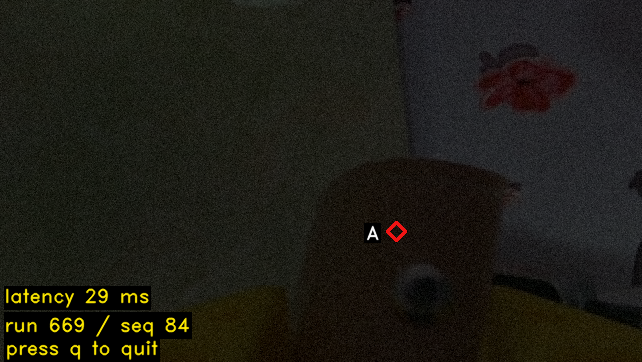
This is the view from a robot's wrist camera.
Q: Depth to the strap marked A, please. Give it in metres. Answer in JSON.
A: {"result_m": 0.075}
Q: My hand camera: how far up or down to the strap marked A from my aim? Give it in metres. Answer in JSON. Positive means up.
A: {"up_m": 0.021}
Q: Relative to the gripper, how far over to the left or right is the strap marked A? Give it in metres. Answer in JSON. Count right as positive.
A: {"right_m": 0.002}
